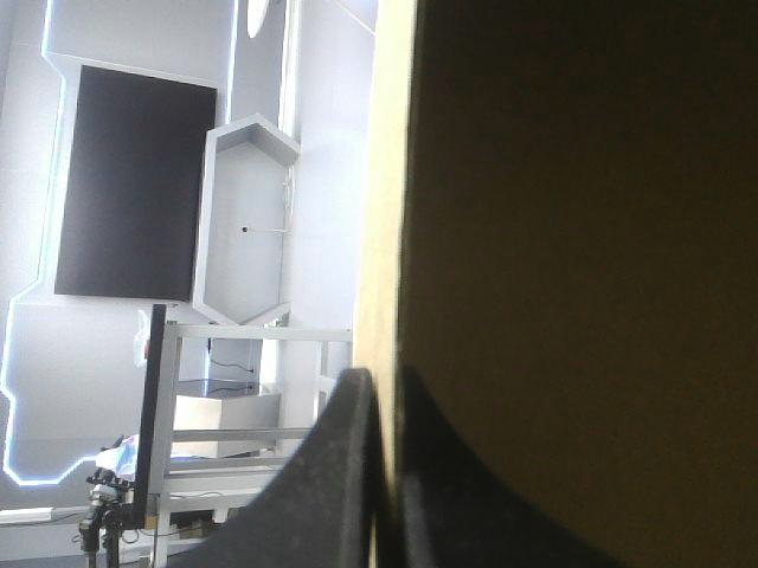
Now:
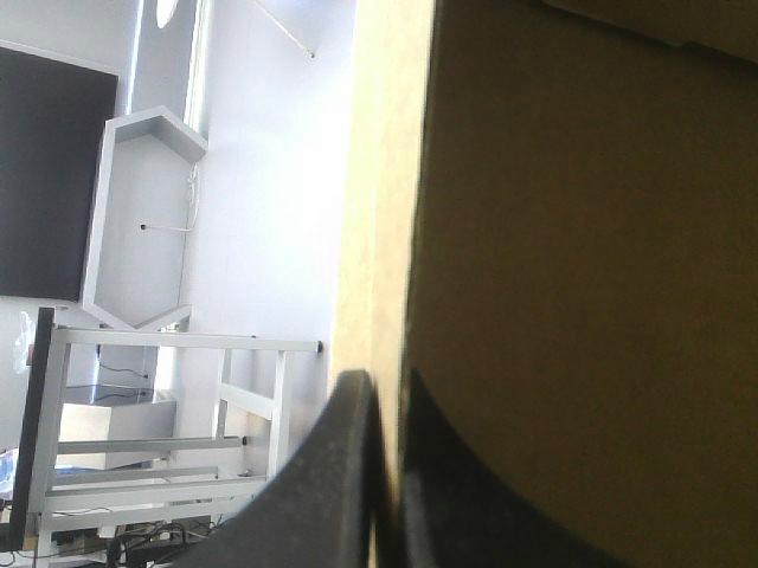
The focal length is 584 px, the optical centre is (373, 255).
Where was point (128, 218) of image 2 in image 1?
[231, 221]
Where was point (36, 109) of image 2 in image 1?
[146, 125]
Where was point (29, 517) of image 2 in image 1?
[149, 498]
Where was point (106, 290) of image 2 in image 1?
[213, 290]
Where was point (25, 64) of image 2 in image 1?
[135, 84]
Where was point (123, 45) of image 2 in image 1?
[220, 59]
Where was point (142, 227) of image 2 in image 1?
[244, 230]
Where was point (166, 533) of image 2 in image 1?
hidden
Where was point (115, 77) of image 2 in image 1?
[214, 90]
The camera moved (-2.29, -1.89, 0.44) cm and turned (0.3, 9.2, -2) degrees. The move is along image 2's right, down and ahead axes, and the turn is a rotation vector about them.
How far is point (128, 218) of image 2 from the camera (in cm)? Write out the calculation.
In image 1: (231, 221)
Lens distortion: small
With the camera's turn undone = (231, 221) rotated by (-0.3, -9.2, 2) degrees = (128, 215)
Parallax in y = 215 - 218 = -3 px, too small to triangulate
Depth ≈ 481.5 cm
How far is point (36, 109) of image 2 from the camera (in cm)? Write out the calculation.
In image 1: (146, 125)
Lens distortion: small
With the camera's turn undone = (146, 125) rotated by (-0.3, -9.2, 2) degrees = (35, 108)
Parallax in x = 35 - 36 = -1 px, too small to triangulate
Depth ≈ 440.1 cm
